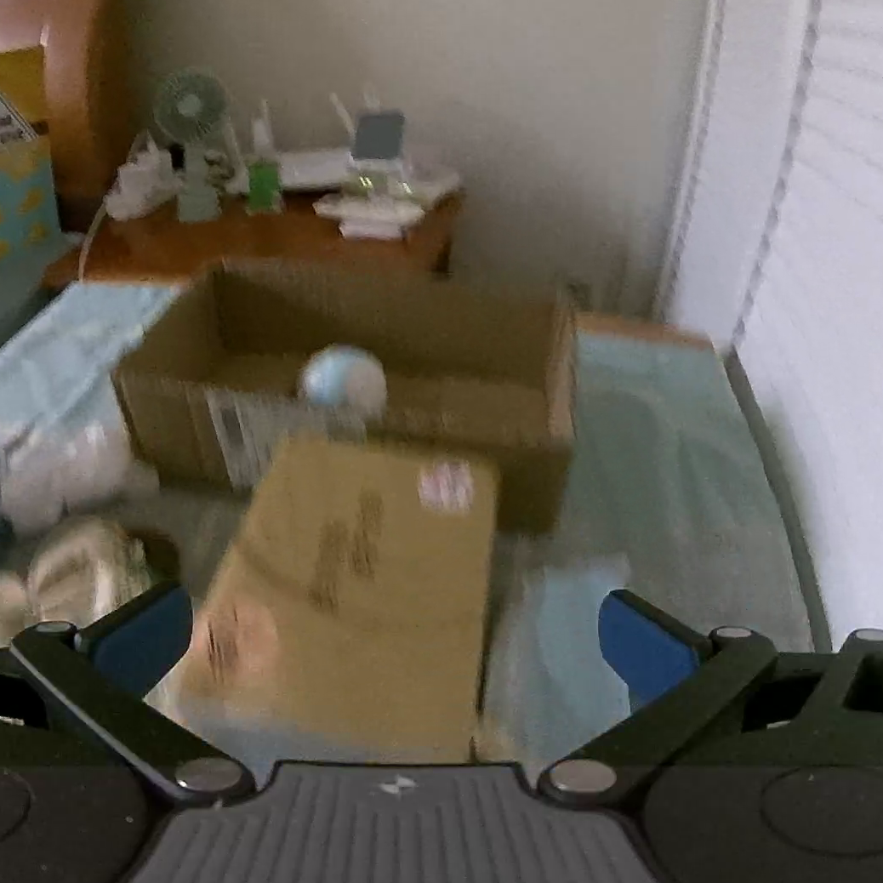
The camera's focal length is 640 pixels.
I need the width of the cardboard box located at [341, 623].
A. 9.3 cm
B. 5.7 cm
A
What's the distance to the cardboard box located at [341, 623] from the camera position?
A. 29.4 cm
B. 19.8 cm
B
